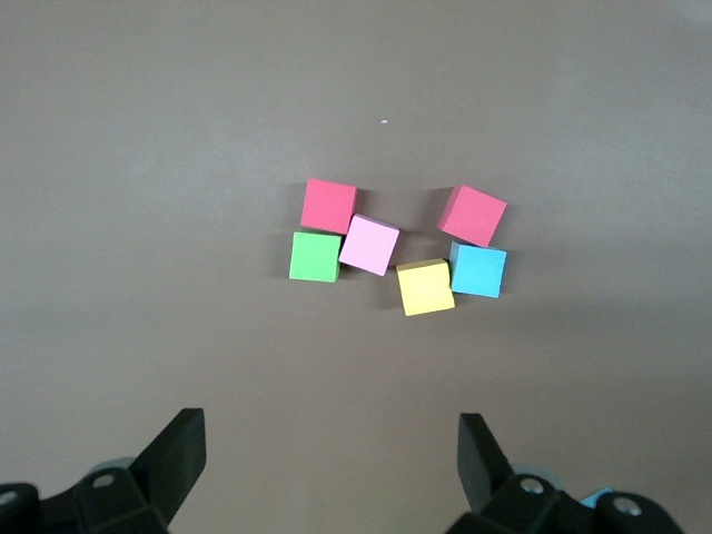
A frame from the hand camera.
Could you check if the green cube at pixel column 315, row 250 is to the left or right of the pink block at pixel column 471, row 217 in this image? Left
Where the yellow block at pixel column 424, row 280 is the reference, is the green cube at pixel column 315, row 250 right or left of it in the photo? Left
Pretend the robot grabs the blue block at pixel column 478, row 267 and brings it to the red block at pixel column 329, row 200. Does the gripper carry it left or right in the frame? Left
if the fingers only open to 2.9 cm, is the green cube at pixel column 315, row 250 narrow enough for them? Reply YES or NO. NO
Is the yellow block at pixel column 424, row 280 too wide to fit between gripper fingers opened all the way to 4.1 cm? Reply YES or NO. YES
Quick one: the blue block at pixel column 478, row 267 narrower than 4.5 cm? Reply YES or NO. NO
